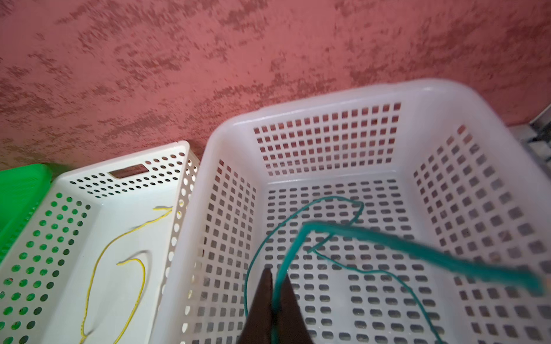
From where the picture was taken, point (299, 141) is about 24.8 centimetres away.
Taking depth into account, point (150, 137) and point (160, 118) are 4.7 centimetres apart.
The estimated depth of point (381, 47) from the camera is 19.4 centimetres.
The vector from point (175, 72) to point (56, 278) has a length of 34.7 centimetres.
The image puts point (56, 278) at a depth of 29.1 centimetres.
